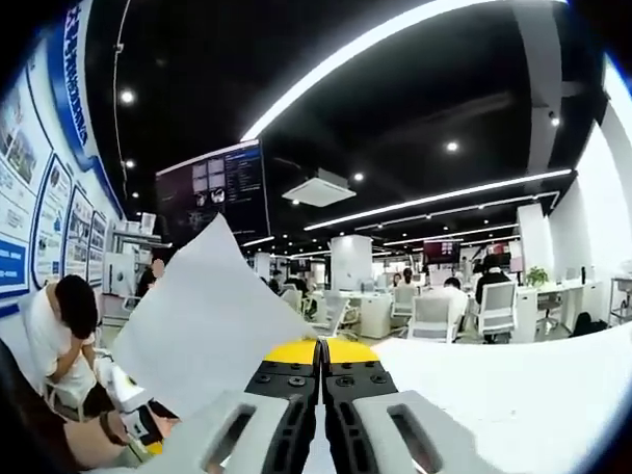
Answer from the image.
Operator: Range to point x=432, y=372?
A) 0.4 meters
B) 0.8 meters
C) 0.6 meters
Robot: C)
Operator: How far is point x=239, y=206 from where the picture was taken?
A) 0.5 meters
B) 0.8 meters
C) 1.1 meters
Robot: B)
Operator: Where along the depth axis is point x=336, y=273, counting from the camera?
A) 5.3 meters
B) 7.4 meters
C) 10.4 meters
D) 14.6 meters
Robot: A)
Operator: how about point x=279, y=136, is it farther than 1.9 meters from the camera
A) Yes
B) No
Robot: A)
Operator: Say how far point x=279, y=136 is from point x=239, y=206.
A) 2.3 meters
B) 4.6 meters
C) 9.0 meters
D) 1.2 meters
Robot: A)
